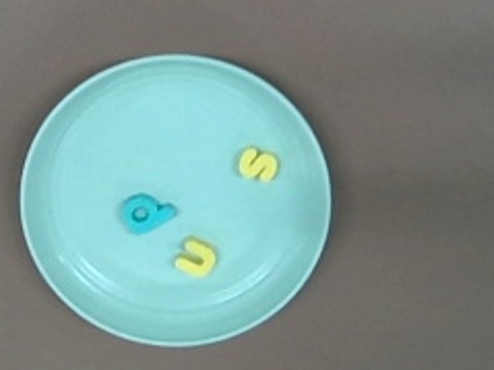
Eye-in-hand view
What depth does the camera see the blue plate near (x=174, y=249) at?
Approx. 54.1 centimetres

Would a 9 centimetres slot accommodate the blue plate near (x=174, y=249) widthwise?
No

